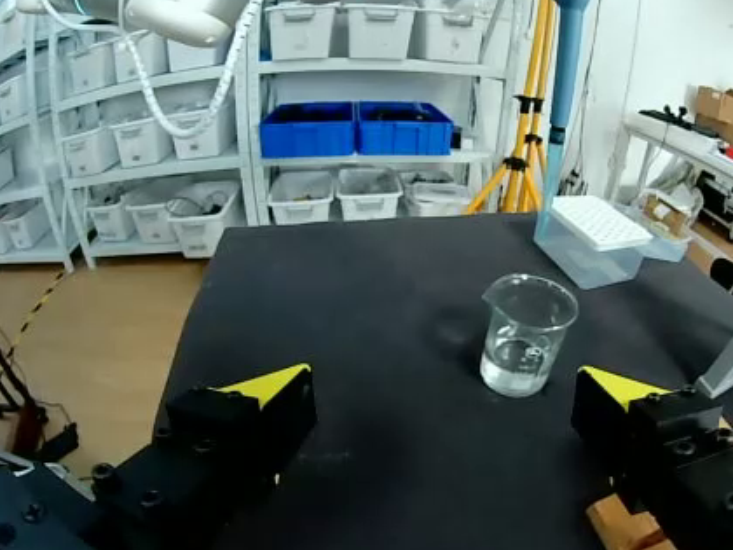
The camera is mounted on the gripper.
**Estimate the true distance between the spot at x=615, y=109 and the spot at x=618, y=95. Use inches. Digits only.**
4.5

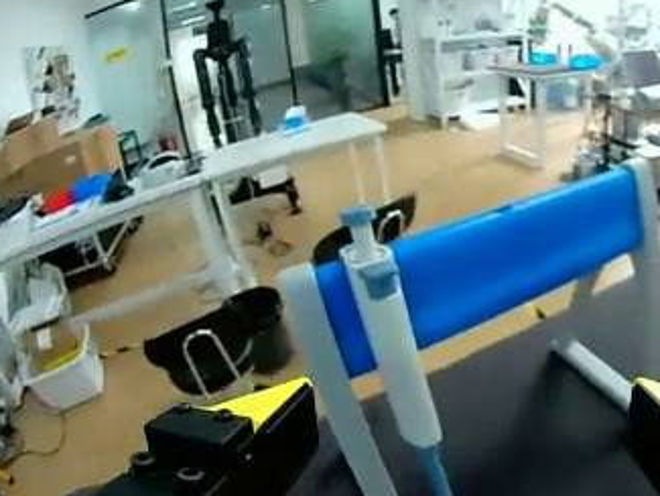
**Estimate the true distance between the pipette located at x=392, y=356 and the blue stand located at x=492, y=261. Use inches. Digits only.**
3.7

